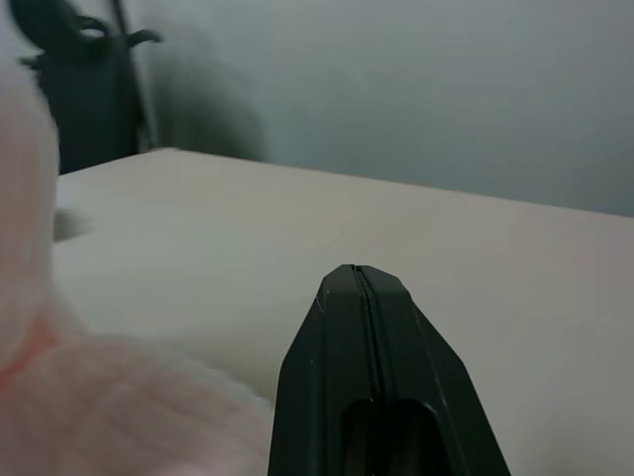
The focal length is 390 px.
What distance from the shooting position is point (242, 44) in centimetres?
83.7

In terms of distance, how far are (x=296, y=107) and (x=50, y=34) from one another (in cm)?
57.4

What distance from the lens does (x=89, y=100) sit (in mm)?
845

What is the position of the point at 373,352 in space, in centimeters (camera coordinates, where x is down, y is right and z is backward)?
(1.9, 1.0, -6.4)

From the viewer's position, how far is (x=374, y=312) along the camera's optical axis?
7.0 centimetres

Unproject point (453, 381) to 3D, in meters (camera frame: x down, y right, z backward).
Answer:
(0.023, 0.023, -0.062)

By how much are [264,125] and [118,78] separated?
31.3 centimetres

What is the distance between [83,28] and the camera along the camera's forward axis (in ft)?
2.698

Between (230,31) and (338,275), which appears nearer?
(338,275)

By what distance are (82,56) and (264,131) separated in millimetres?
420

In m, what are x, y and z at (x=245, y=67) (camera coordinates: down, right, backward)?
(-0.375, -0.147, -0.855)

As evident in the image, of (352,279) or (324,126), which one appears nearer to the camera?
(352,279)

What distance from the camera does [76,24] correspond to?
801 millimetres

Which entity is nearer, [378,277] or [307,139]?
[378,277]

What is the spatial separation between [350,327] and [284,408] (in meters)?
0.017

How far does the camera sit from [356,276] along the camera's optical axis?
0.273ft

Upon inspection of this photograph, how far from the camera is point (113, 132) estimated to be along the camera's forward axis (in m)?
0.816

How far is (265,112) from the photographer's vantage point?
2.848ft

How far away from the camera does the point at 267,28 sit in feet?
2.599
